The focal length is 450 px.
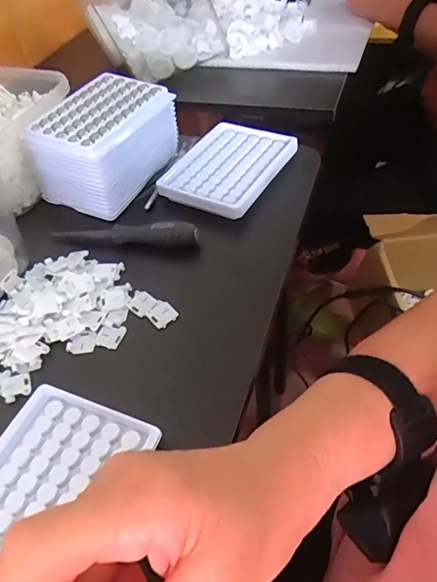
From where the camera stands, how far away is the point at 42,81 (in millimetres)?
488

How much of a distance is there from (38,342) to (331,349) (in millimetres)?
975

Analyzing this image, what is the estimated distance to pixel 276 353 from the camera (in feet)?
3.206

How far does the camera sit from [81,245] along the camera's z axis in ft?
1.424

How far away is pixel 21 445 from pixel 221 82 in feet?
1.791

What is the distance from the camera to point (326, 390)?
0.809 ft

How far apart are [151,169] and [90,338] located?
196mm

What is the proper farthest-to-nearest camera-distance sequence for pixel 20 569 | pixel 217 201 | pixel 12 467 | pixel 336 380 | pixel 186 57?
pixel 186 57 > pixel 217 201 > pixel 12 467 > pixel 336 380 > pixel 20 569

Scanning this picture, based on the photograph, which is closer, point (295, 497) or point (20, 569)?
point (20, 569)

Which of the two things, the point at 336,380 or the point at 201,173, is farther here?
the point at 201,173

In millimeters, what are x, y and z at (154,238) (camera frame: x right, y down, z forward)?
(-58, -48, 403)

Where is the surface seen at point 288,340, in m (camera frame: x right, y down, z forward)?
(0.154, 0.109, 0.986)

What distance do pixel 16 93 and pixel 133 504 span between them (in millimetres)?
515

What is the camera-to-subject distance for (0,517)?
0.261 metres

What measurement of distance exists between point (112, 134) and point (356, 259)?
91.3 centimetres

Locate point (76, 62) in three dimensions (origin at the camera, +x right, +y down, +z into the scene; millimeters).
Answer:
(-260, -417, 817)

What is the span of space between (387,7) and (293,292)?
79.6cm

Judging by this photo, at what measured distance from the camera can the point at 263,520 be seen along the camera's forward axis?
172 mm

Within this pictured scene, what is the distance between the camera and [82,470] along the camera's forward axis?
27.6 centimetres

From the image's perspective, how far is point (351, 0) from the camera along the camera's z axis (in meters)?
0.868

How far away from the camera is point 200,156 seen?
47.5 centimetres

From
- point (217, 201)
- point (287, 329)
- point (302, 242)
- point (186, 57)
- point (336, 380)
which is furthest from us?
point (287, 329)

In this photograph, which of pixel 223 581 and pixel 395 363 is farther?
pixel 395 363
